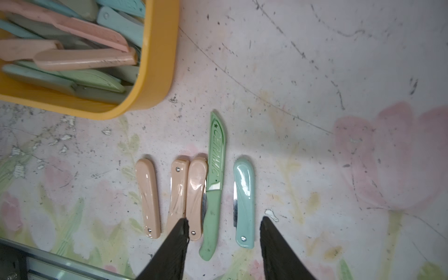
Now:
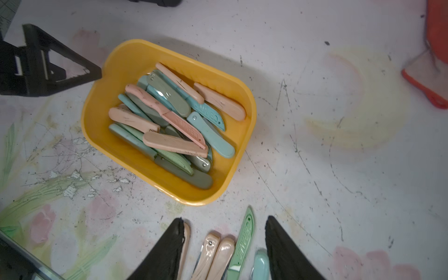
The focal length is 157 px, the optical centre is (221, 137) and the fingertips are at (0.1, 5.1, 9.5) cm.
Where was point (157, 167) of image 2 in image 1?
[82, 100]
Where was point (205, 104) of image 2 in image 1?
out of view
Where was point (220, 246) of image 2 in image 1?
[190, 169]
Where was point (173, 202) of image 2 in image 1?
[126, 141]
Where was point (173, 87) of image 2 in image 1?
out of view
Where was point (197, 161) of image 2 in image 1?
[129, 75]
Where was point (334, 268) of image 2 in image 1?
[336, 147]
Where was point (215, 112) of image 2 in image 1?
out of view
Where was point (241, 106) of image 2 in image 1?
out of view
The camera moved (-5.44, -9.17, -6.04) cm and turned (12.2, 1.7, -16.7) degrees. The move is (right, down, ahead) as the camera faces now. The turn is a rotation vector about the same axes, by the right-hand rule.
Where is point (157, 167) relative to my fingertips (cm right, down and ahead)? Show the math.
Match in image 1: (82, 100)
Lens distortion: small
With the camera's turn undone = (82, 100) rotated by (-12.2, -1.7, 16.7) degrees = (93, 96)
Parallax in y = 96 - 167 = -71 px
Pixels from centre = 96 - 137 = -41 px
Depth = (focal length * move down - pixels from centre * move ahead) / parallax = (157 * (-9.17) - (-41) * (-6.04)) / (-71) = (-1439.69 - 247.64) / (-71) = -1687.33 / (-71) = 23.8 cm
Right of the camera ≈ -9.8 cm
Down from the camera ≈ 4.3 cm
From the fingertips = (right, down, depth) - fingertips = (-9.8, 4.3, 23.8) - (0.1, 5.1, 9.5) = (-9.9, -0.8, 14.3) cm
Between the fingers? no
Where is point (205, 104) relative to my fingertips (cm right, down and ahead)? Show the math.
Match in image 1: out of view, so can't triangulate
Estimated depth ≈ 26.4 cm
Right of the camera ≈ -2.8 cm
Down from the camera ≈ -5.1 cm
From the fingertips = (right, down, depth) - fingertips = (-2.8, -5.1, 26.4) - (0.1, 5.1, 9.5) = (-2.9, -10.2, 16.9) cm
Between the fingers? no
